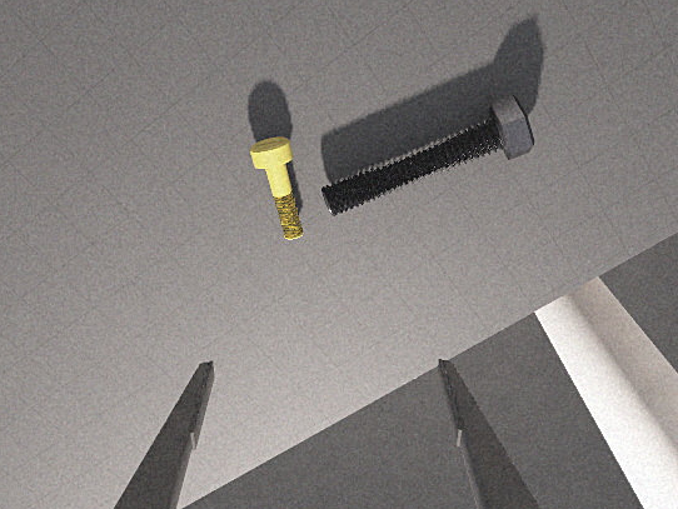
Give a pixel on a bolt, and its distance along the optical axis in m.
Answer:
(279,180), 0.273 m

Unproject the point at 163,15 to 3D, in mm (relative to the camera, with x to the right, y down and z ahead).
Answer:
(-77, -105, 253)

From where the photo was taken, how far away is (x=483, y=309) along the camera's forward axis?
32.3 cm

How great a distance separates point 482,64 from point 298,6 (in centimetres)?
8.6

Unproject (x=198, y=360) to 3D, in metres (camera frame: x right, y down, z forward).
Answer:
(-0.082, 0.062, 0.338)

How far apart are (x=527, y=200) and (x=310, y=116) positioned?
0.116 m

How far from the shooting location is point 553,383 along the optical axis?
140.8cm

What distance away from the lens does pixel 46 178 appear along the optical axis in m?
0.287

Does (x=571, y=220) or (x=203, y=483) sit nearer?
(x=571, y=220)

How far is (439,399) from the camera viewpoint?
4.693 ft

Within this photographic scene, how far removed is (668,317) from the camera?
1.322 m

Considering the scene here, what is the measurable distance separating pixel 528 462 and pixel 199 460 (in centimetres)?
135.5

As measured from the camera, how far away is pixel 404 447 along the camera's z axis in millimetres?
1502

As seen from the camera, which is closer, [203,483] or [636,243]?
[636,243]

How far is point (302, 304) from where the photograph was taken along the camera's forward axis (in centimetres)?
32.1

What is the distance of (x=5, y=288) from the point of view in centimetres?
31.6

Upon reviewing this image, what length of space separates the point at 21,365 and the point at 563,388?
1.325 metres
